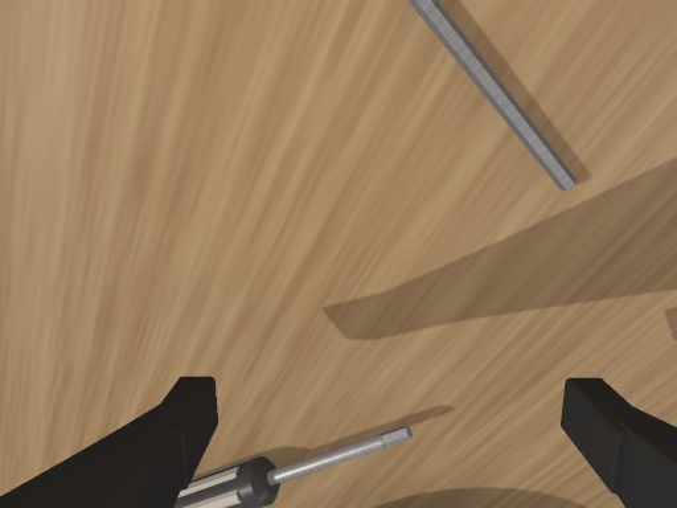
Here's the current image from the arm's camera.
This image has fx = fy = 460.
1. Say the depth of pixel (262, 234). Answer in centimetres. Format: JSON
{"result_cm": 12.6}
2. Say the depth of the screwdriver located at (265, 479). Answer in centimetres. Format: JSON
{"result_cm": 17.5}
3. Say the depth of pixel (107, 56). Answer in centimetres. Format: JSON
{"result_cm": 10.1}
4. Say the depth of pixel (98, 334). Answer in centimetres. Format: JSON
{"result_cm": 14.9}
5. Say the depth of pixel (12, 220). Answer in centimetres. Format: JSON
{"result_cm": 12.5}
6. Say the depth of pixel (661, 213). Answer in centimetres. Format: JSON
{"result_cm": 11.9}
